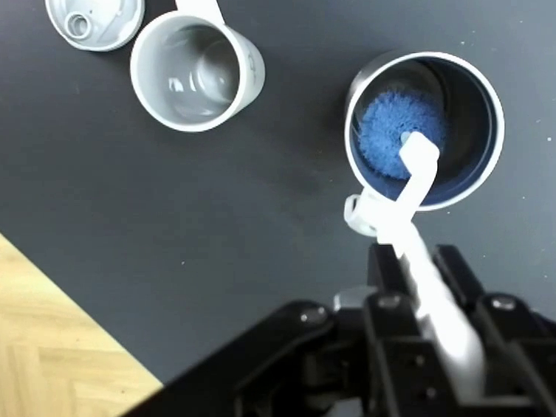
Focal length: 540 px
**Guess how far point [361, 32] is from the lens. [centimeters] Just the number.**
49

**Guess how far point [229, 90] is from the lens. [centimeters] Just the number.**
52

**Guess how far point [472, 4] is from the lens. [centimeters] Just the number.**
47

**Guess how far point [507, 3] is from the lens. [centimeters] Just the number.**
47

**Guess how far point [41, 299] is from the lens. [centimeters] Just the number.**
148

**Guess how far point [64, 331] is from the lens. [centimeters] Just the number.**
150

